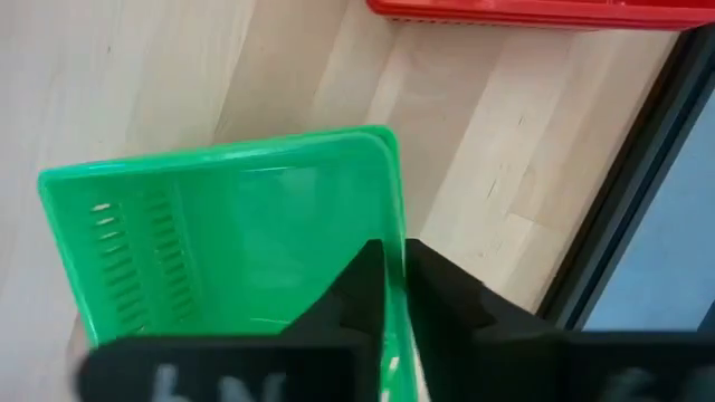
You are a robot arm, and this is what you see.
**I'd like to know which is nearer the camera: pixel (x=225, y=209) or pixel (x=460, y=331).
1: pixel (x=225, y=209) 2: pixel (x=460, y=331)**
2

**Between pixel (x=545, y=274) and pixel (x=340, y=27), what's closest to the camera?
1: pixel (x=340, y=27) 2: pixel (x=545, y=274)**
1

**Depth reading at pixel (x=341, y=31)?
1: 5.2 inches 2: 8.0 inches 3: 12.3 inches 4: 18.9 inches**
2

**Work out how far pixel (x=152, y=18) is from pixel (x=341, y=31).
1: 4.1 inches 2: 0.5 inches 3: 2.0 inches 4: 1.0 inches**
1

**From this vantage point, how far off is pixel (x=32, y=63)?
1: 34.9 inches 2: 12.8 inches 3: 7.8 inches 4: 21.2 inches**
3

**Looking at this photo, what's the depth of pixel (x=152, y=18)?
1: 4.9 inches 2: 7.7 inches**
2

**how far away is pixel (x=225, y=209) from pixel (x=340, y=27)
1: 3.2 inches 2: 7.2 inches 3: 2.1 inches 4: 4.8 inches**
4

